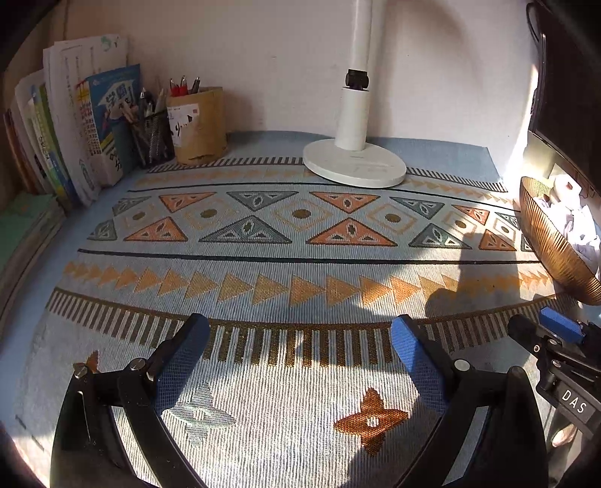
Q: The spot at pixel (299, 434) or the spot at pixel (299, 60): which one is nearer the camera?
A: The spot at pixel (299, 434).
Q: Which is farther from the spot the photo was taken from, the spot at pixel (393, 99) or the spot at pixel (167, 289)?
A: The spot at pixel (393, 99).
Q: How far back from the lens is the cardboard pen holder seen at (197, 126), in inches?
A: Approximately 11.1 inches.
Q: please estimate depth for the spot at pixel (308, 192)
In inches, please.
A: Approximately 10.4 inches.
